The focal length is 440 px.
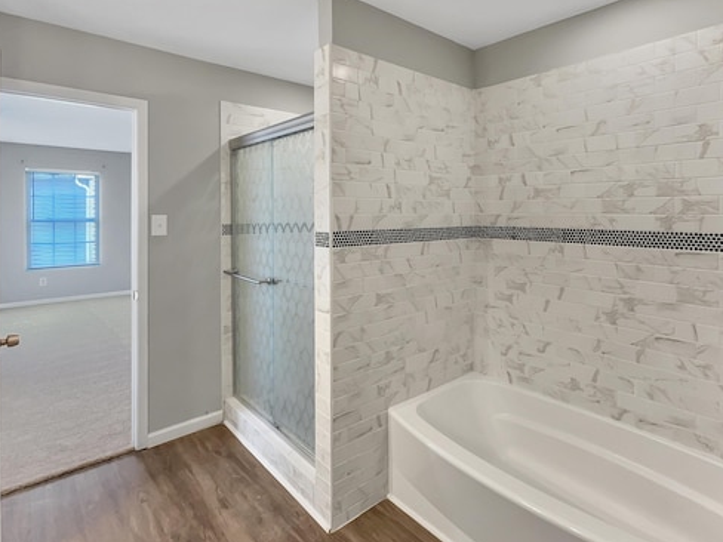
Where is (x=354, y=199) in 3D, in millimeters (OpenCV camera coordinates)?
(-24, -328, 2020)

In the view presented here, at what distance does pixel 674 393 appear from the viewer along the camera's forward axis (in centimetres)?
182

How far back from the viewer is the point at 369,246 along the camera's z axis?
2097 millimetres

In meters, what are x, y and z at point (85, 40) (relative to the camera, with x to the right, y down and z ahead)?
(-1.44, -1.21, 2.42)

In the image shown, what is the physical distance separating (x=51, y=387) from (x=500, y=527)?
11.8 ft

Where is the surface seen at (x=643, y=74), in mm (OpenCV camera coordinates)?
(1243, -862, 1844)

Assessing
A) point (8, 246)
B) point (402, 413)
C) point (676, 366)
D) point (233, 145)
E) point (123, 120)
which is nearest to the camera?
point (676, 366)

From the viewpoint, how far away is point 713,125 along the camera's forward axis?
1.65m

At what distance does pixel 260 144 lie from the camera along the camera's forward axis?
273 centimetres

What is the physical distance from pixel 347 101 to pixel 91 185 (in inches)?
266

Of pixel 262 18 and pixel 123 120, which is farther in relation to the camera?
pixel 123 120

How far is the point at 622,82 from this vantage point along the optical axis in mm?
1913

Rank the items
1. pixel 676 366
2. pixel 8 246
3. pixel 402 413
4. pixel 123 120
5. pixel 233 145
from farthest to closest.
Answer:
pixel 8 246, pixel 123 120, pixel 233 145, pixel 402 413, pixel 676 366

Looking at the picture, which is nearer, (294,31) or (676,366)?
(676,366)

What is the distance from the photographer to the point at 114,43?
8.28ft

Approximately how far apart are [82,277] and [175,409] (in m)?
5.53

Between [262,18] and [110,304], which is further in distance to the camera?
[110,304]

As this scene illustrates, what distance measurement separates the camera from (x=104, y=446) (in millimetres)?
2778

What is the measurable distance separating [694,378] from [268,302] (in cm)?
221

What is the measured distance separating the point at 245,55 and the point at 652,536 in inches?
127

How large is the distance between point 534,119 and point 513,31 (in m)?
0.49

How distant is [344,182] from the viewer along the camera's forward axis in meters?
1.99

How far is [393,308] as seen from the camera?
7.28ft
